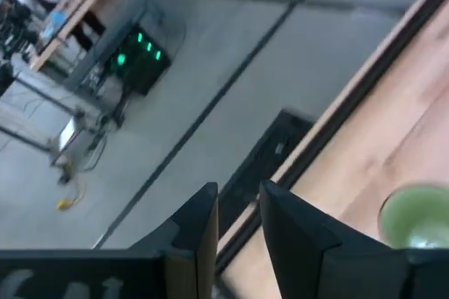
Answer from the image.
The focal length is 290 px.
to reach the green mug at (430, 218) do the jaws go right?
Yes
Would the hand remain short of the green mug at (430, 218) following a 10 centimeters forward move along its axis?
Yes
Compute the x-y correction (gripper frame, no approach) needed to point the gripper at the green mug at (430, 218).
Right 24.0 centimeters and down 13.5 centimeters
